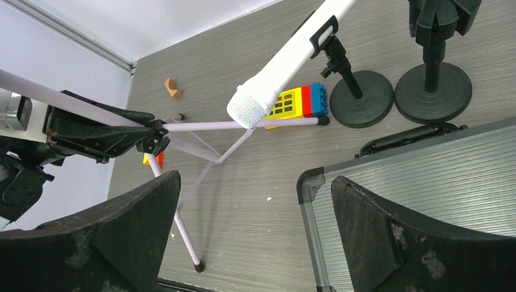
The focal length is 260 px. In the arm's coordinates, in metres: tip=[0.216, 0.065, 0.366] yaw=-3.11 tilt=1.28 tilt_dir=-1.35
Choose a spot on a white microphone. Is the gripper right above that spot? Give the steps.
White microphone: pixel (255, 97)
Where the gripper would land: (367, 219)
Offset right in the picture ≈ -0.060 m
Offset up in the picture ≈ 0.117 m
Picture right, in the arm's axes = (cos(yaw), sin(yaw)) = (cos(-3.11), sin(-3.11)) = (-1.000, -0.032)
Picture up, in the arm's axes = (-sin(yaw), cos(yaw)) = (0.032, -1.000)
Move = offset right × picture right + offset up × picture up = -0.060 × (-1.000, -0.032) + 0.117 × (0.032, -1.000) = (0.064, -0.115) m
Target = tip + move = (0.216, 0.065) + (0.064, -0.115) = (0.280, -0.050) m
Length of the move = √(0.064² + (-0.115)²) = 0.132 m
Lined up (within 0.02 m)? 0.132 ≥ 0.02, so no
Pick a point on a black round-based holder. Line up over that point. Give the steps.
Black round-based holder: pixel (434, 88)
Where the gripper would land: (367, 219)
Offset right in the picture ≈ 0.131 m
Offset up in the picture ≈ 0.193 m
Picture right, in the arm's axes = (cos(yaw), sin(yaw)) = (cos(-3.11), sin(-3.11)) = (-1.000, -0.032)
Picture up, in the arm's axes = (-sin(yaw), cos(yaw)) = (0.032, -1.000)
Move = offset right × picture right + offset up × picture up = 0.131 × (-1.000, -0.032) + 0.193 × (0.032, -1.000) = (-0.125, -0.197) m
Target = tip + move = (0.216, 0.065) + (-0.125, -0.197) = (0.091, -0.132) m
Length of the move = √((-0.125)² + (-0.197)²) = 0.233 m
Lined up before the move (within 0.02 m)? 0.233 ≥ 0.02, so no
